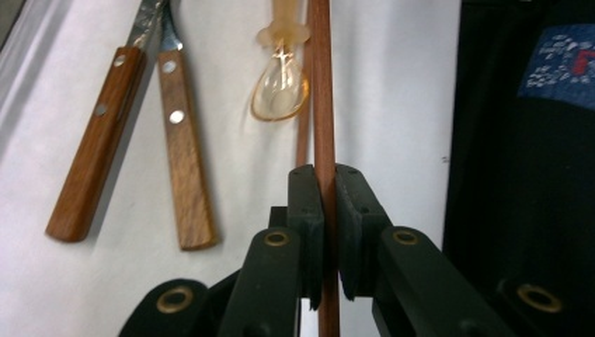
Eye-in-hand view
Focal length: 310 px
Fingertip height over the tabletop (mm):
29
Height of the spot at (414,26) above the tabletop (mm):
0
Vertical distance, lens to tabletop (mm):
141
